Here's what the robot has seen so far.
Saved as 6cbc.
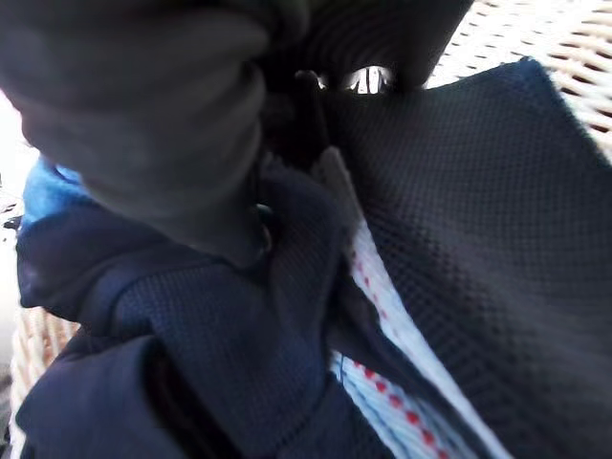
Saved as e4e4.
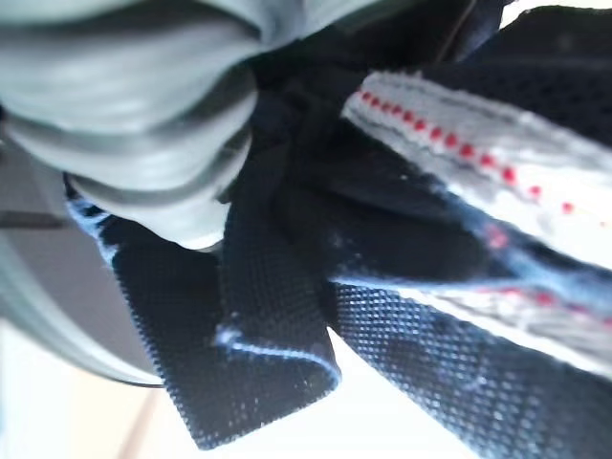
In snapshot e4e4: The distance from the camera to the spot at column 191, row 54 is five centimetres.
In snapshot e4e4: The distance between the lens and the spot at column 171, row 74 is five centimetres.
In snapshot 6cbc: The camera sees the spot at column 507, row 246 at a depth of seven centimetres.
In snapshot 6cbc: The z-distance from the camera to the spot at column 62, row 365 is eight centimetres.
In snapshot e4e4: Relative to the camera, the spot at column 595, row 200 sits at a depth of four centimetres.
